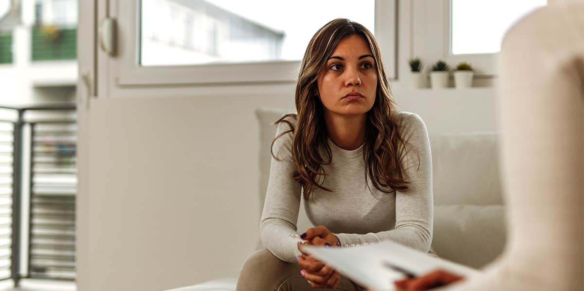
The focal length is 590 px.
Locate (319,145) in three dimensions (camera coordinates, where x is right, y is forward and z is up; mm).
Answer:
(78, 1646, -1)

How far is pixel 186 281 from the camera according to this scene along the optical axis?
8.25 feet

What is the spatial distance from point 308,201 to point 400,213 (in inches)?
10.6

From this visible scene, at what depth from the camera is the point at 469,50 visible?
2238 mm

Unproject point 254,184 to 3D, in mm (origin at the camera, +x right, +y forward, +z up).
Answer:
(-156, 2438, -161)

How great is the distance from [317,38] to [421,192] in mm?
496

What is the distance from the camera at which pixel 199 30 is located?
8.80ft

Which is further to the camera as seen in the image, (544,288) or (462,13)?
(462,13)

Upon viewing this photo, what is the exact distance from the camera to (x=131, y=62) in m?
2.71

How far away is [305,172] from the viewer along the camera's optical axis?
1557 millimetres

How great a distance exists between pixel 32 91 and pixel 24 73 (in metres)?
0.26

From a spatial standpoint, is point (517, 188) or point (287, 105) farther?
point (287, 105)

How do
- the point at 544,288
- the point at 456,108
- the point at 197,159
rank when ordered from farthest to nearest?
the point at 197,159, the point at 456,108, the point at 544,288

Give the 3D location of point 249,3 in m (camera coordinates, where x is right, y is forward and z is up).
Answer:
(-0.19, 2.60, 0.63)

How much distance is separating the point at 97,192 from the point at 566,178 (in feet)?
7.81

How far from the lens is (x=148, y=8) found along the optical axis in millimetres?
2725

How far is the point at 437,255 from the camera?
5.21 feet

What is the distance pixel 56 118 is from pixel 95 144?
2229mm

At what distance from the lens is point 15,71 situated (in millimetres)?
7359

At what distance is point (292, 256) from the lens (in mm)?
1361

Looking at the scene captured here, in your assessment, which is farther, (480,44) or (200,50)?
(200,50)

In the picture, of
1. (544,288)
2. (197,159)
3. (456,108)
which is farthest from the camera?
(197,159)

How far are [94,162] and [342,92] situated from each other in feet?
5.01
